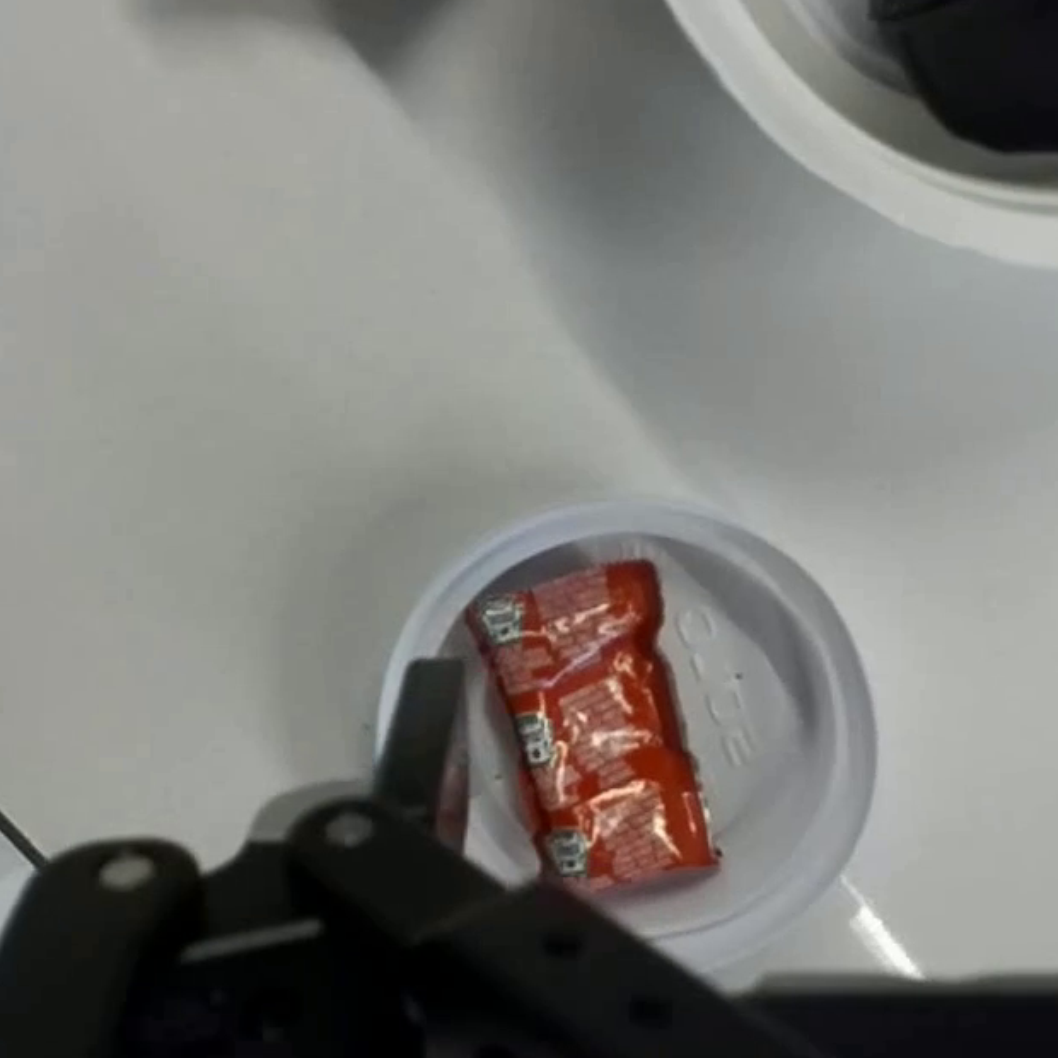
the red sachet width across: 32 mm.
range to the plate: 240 mm.
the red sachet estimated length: 60 mm.
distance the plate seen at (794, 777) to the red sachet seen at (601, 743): 39 mm.
